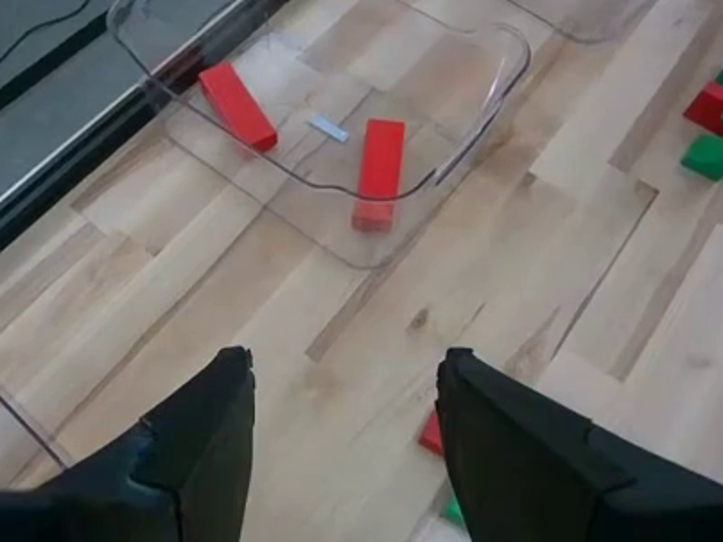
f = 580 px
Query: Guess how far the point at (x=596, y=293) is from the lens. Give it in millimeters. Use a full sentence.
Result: The point at (x=596, y=293) is at a depth of 420 millimetres.
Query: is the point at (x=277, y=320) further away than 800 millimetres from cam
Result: no
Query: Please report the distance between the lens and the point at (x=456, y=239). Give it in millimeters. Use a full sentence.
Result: The z-distance from the camera to the point at (x=456, y=239) is 433 millimetres.
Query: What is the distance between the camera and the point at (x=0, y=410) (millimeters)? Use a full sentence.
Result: The point at (x=0, y=410) lies at roughly 354 millimetres from the camera.
